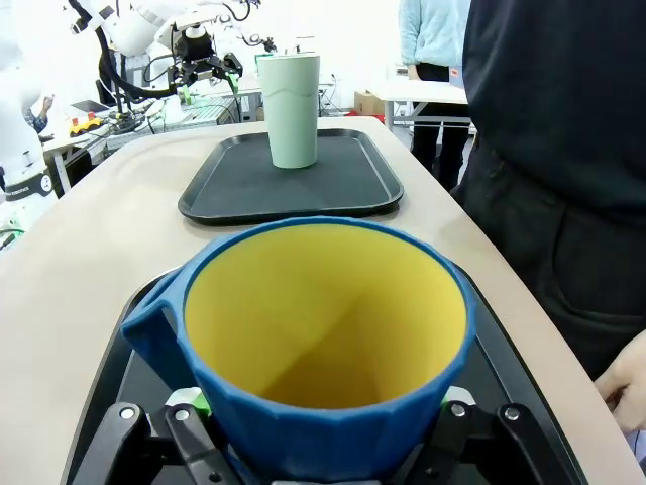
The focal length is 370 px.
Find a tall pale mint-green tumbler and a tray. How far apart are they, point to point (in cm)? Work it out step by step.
Tall pale mint-green tumbler: at (288, 78), depth: about 43.8 cm
Tray: at (236, 187), depth: about 46.2 cm
Gap across the image: about 15.6 cm
Depth gap = 46.2 - 43.8 = 2.4 cm
Straight-line distance = sqrt(gap across the image^2 + depth gap^2) = sqrt(15.6^2 + 2.4^2) = 15.8 cm
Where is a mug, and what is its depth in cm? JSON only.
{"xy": [324, 333], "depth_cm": 13.7}
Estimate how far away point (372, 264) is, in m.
0.12
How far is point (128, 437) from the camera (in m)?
0.08
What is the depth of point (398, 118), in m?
1.41
